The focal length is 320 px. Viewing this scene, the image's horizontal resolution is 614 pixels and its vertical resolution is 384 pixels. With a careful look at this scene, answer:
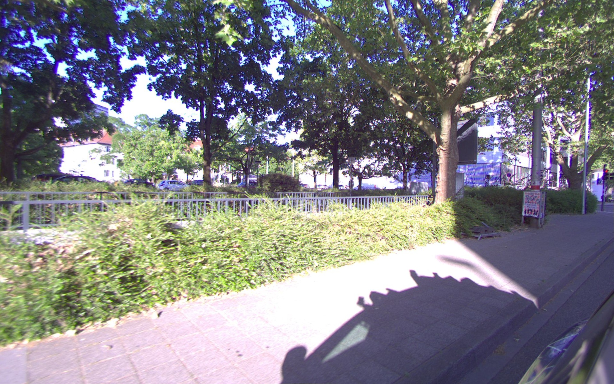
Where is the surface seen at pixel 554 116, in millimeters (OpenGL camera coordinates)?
(20443, 5565, -25743)

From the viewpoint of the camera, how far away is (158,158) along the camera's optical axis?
180ft

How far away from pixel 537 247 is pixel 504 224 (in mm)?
3586

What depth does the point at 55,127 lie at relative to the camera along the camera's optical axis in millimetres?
20274

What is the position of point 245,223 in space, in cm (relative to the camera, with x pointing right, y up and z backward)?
(-94, -56, -523)

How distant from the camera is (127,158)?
66.7 meters

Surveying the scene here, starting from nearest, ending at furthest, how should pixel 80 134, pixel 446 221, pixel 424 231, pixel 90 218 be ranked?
pixel 90 218 → pixel 424 231 → pixel 446 221 → pixel 80 134

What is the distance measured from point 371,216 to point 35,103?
50.4 ft

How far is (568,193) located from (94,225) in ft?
84.8

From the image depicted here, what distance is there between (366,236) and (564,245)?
501 centimetres

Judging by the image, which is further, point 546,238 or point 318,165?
point 318,165

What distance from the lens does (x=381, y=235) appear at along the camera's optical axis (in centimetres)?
659

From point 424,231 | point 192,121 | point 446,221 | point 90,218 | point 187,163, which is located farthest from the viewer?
point 187,163

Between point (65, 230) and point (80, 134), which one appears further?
point (80, 134)

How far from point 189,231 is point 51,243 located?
1539 millimetres

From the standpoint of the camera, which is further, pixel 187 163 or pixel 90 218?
pixel 187 163

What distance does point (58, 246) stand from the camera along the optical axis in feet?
12.1

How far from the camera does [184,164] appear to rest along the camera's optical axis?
42.5 m

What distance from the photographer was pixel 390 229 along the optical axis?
258 inches

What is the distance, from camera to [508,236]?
28.0 ft

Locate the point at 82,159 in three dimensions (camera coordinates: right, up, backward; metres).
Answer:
(-51.41, 6.46, -74.23)

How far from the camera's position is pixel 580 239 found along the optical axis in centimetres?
862

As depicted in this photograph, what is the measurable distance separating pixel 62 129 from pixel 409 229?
2175 cm
